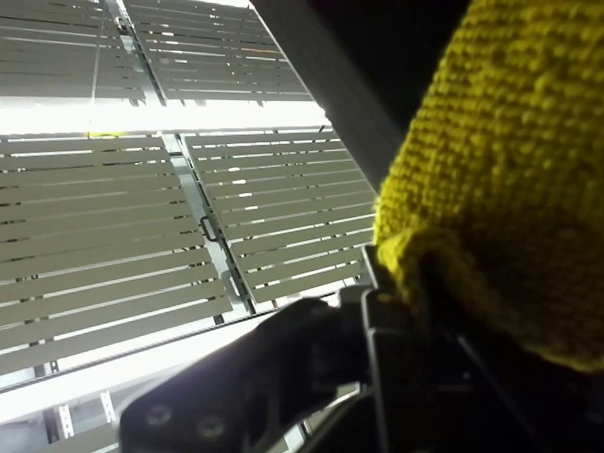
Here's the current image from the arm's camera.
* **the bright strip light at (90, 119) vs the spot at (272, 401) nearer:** The spot at (272, 401)
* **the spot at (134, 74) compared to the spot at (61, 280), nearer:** The spot at (61, 280)
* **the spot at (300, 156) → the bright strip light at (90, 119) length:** 5.8 ft
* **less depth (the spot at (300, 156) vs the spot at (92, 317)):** The spot at (92, 317)
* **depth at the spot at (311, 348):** 0.4 ft
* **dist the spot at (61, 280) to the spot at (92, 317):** 1.0 ft
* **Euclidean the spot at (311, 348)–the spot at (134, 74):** 13.9 ft
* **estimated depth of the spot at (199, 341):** 10.1 ft
